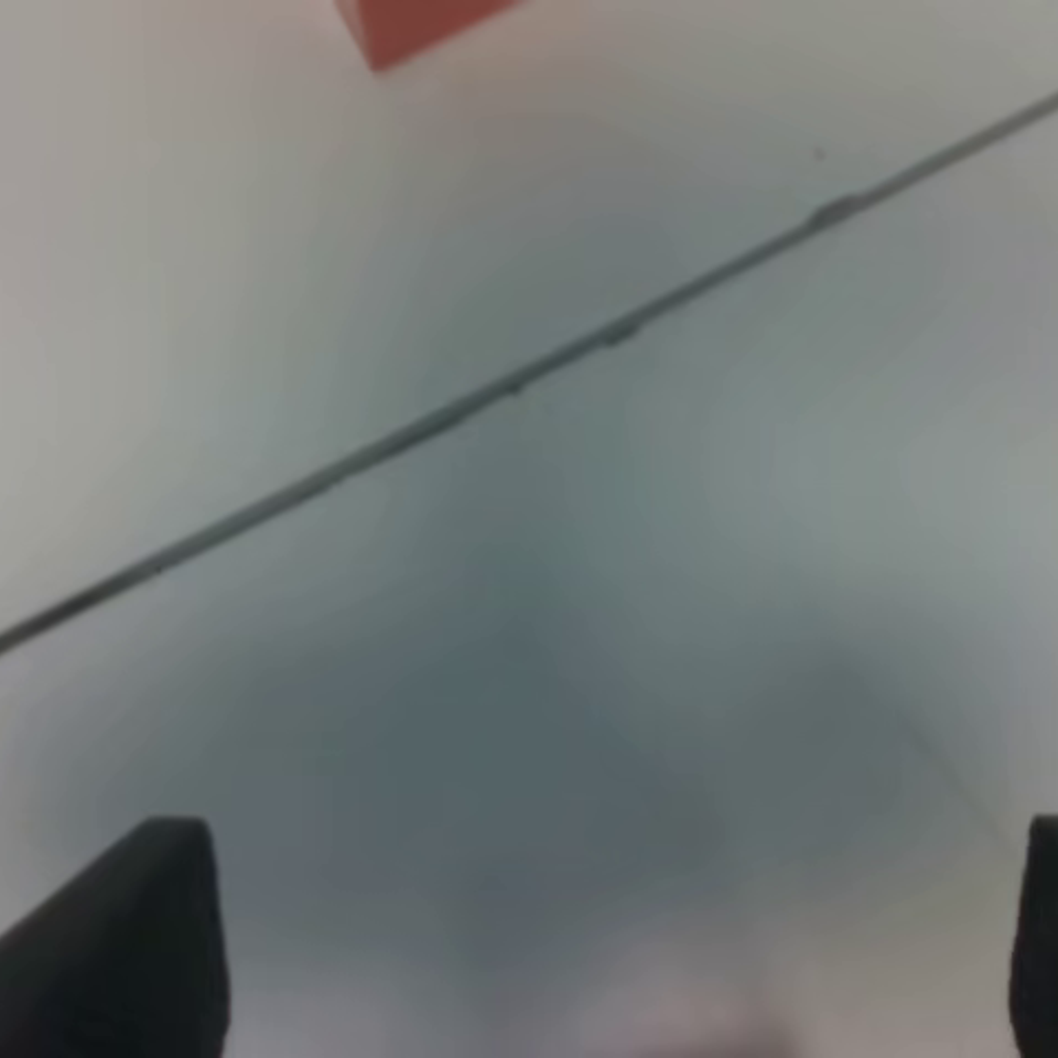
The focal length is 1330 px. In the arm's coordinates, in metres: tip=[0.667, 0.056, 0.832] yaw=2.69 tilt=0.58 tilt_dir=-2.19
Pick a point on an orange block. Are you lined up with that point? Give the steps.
Orange block: pixel (395, 38)
Spot straight below the gripper: (573, 829)
Error right in the picture ≈ -0.025 m
Error up in the picture ≈ 0.110 m
Picture right, in the arm's axes = (cos(yaw), sin(yaw)) = (cos(2.69), sin(2.69)) = (-0.900, 0.436)
Picture up, in the arm's axes = (-sin(yaw), cos(yaw)) = (-0.436, -0.900)
Move = error right × picture right + error up × picture up = -0.025 × (-0.900, 0.436) + 0.110 × (-0.436, -0.900) = (-0.025, -0.110) m
Target = tip + move = (0.667, 0.056) + (-0.025, -0.110) = (0.642, -0.054) m
Distance to move = √((-0.025)² + (-0.110)²) = 0.113 m
Lined up (within 0.02 m)? 0.113 ≥ 0.02, so no
